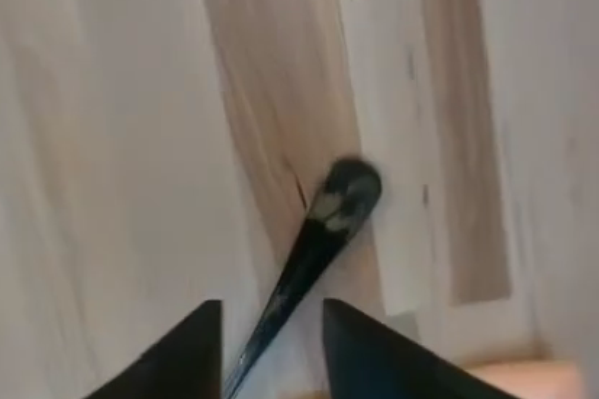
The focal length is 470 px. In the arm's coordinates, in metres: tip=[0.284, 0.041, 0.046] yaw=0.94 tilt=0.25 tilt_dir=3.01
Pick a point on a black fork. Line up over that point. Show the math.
Black fork: at (306, 258)
Where the gripper would land: (282, 272)
Error right in the picture ≈ 0.008 m
Error up in the picture ≈ 0.006 m
Picture right, in the arm's axes = (cos(yaw), sin(yaw)) = (cos(0.94), sin(0.94)) = (0.590, 0.808)
Picture up, in the arm's axes = (-sin(yaw), cos(yaw)) = (-0.808, 0.590)
Move = error right × picture right + error up × picture up = 0.008 × (0.590, 0.808) + 0.006 × (-0.808, 0.590) = (0.000, 0.010) m
Goal = tip + move = (0.284, 0.041) + (0.000, 0.010) = (0.284, 0.051) m
Length of the move = √(0.000² + 0.010²) = 0.010 m
Lined up to begin with (within 0.02 m)? 0.010 < 0.02, so yes
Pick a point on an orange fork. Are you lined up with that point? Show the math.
Orange fork: at (543, 385)
Where the gripper would land: (282, 272)
Error right in the picture ≈ 0.088 m
Error up in the picture ≈ -0.036 m
Picture right, in the arm's axes = (cos(yaw), sin(yaw)) = (cos(0.94), sin(0.94)) = (0.590, 0.808)
Picture up, in the arm's axes = (-sin(yaw), cos(yaw)) = (-0.808, 0.590)
Move = error right × picture right + error up × picture up = 0.088 × (0.590, 0.808) + (-0.036) × (-0.808, 0.590) = (0.081, 0.050) m
Goal = tip + move = (0.284, 0.041) + (0.081, 0.050) = (0.365, 0.091) m
Length of the move = √(0.081² + 0.050²) = 0.095 m
Lined up (within 0.02 m)? 0.095 ≥ 0.02, so no
